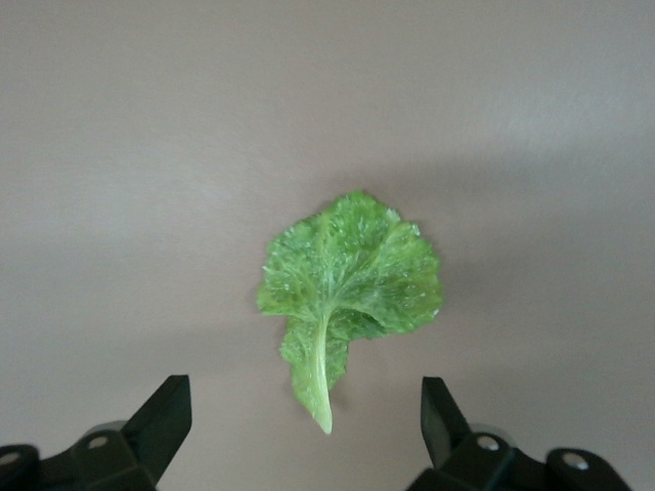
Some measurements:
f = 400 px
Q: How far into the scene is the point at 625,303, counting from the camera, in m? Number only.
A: 0.301
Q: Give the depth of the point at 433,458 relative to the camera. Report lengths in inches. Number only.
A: 5.3
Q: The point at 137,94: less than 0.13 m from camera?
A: No.
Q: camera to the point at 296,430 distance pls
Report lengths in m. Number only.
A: 0.318
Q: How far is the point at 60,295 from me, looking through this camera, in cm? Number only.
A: 29.9
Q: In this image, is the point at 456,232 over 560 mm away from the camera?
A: No.
